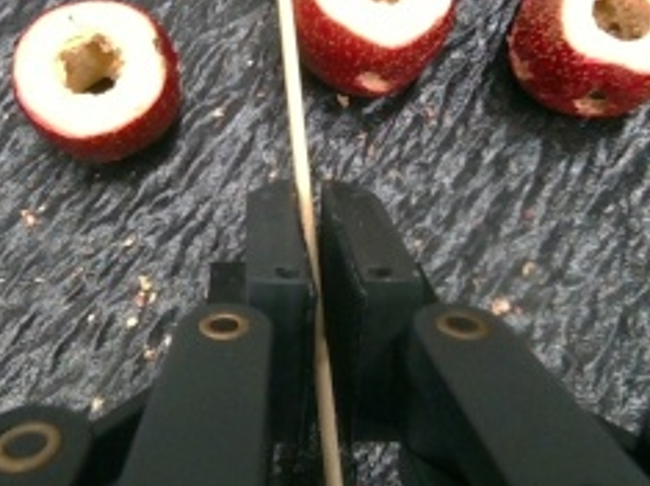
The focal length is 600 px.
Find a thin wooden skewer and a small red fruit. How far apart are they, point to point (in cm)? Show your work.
Thin wooden skewer: at (308, 227), depth ≈ 9.2 cm
Small red fruit: at (98, 78), depth ≈ 11.1 cm
Offset in the image plane ≈ 4.6 cm
Depth offset = 11.1 - 9.2 = 1.9 cm
Distance = √(offset in the image plane² + depth offset²) = √(4.6² + 1.9²) = 5.0 cm
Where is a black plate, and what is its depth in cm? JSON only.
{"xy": [640, 225], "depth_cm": 11.5}
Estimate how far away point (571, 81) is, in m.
0.108
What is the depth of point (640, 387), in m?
0.105
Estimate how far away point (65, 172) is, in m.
0.117
